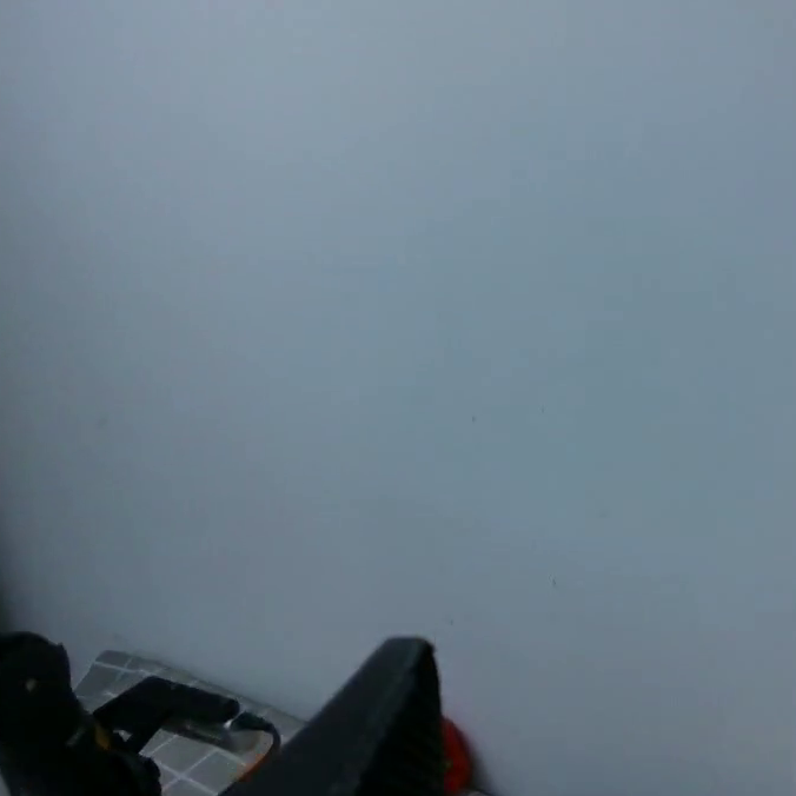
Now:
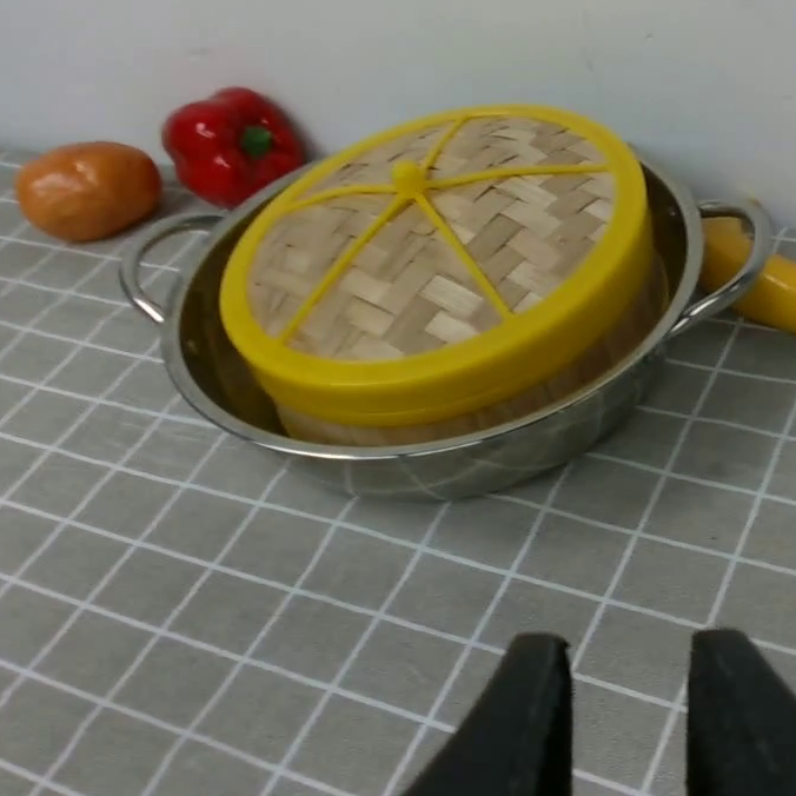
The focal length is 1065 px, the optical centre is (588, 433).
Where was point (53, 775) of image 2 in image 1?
out of view
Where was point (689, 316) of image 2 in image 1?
out of view
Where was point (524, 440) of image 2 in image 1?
out of view
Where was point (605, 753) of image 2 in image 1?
out of view
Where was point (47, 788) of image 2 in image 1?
out of view
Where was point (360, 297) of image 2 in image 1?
out of view
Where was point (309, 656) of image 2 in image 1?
out of view
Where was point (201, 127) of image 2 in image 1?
hidden
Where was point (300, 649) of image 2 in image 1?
out of view
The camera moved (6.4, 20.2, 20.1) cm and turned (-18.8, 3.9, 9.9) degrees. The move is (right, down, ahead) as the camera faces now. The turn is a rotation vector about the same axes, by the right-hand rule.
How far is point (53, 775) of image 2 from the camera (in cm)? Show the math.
In image 1: out of view, so can't triangulate
Depth: about 47.2 cm
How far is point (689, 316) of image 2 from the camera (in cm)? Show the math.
In image 1: out of view, so can't triangulate
Depth: about 49.7 cm
